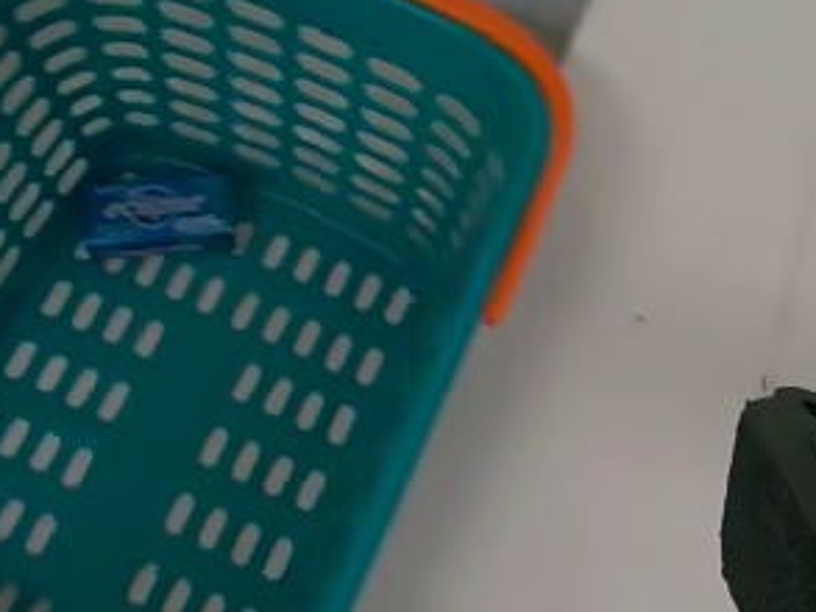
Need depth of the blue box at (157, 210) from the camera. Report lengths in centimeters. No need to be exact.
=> 57
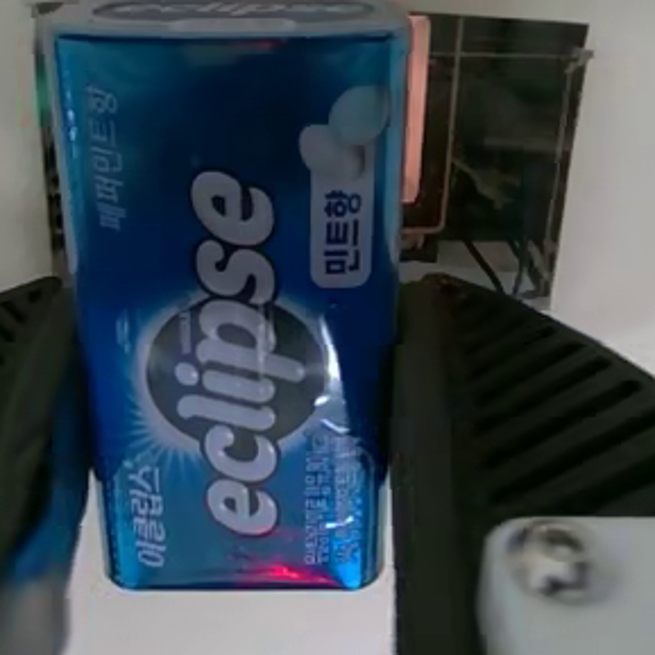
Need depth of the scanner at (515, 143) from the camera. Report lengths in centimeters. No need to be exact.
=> 12
